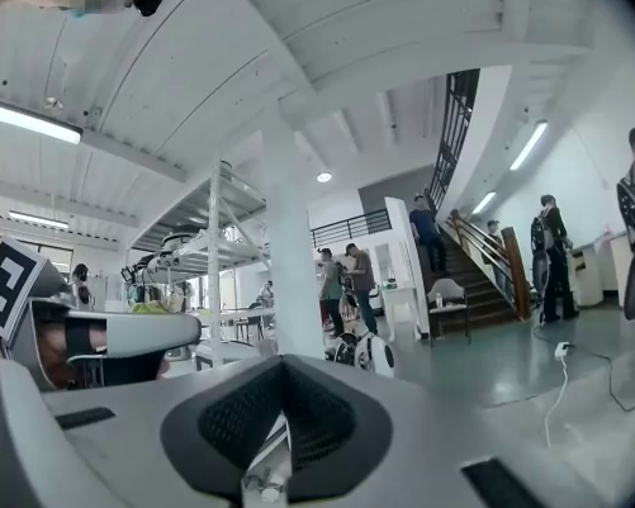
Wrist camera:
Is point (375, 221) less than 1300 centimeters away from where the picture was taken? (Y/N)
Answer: Y.
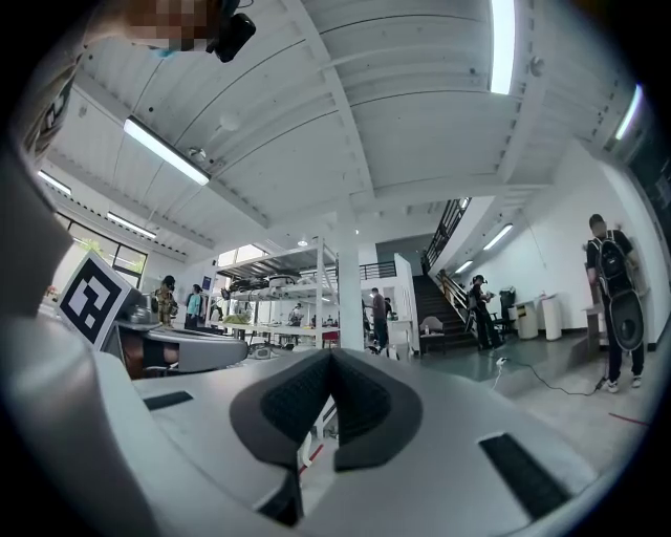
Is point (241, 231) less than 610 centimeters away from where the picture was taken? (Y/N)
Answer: Y.
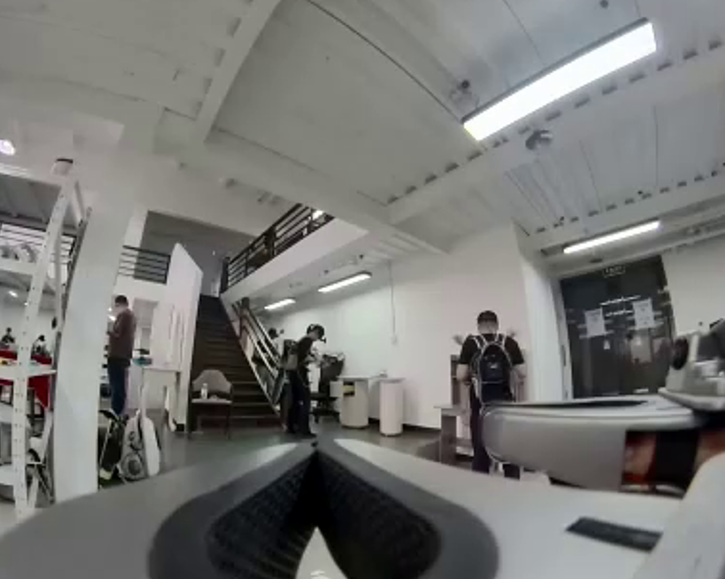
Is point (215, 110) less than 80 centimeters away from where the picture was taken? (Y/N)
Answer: N.
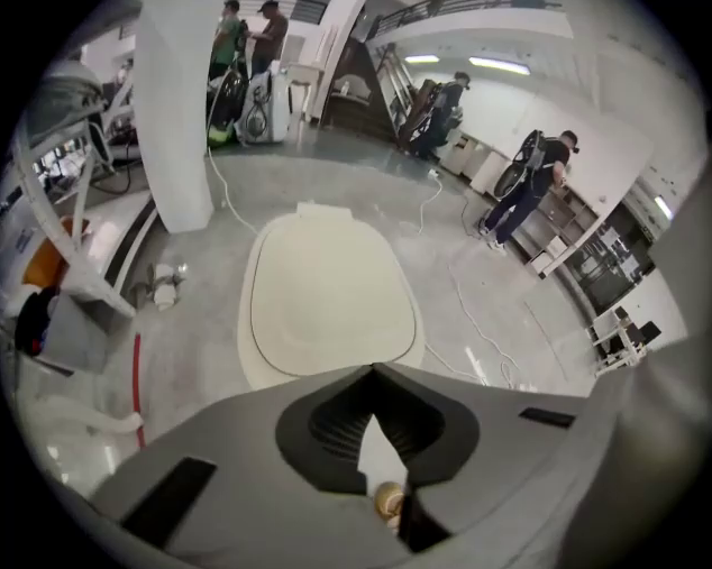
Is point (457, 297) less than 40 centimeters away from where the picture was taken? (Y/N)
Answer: N.
